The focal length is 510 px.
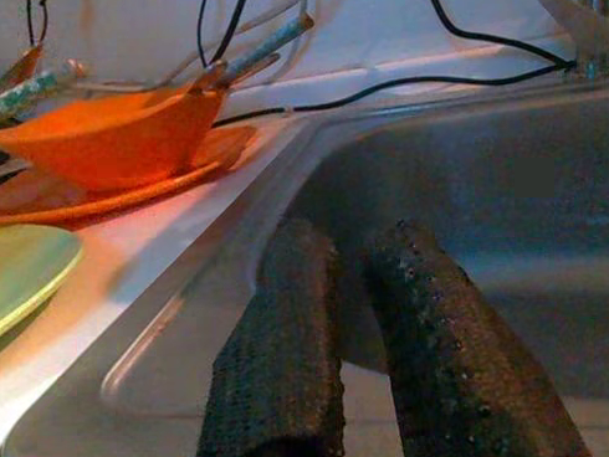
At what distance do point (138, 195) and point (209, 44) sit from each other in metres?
0.256

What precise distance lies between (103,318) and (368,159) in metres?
0.250

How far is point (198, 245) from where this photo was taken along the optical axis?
241 mm

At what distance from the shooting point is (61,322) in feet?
0.651

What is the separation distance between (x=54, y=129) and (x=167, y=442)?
0.357 metres

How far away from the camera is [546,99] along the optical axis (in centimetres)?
38.0

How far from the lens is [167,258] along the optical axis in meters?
0.237

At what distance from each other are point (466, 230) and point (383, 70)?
186 millimetres

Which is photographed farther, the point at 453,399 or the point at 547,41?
the point at 547,41

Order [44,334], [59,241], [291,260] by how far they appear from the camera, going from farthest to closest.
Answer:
1. [59,241]
2. [44,334]
3. [291,260]

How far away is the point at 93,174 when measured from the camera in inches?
12.98

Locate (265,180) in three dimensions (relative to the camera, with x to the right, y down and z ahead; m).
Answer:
(-0.025, -0.031, 0.324)

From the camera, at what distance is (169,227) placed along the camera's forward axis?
278 millimetres

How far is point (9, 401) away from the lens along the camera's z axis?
0.159 metres

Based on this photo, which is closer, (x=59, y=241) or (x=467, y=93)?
(x=59, y=241)

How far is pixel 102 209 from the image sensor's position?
0.313 metres

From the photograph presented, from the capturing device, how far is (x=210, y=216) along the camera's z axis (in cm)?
28.1

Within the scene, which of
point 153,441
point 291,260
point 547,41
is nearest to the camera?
point 291,260

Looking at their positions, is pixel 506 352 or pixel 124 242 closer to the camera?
pixel 506 352

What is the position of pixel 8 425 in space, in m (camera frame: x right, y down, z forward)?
(-0.087, 0.058, 0.148)

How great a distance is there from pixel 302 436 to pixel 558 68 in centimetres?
46.1

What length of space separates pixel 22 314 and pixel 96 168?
17.0cm

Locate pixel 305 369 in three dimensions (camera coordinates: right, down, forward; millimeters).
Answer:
(0, 17, 61)
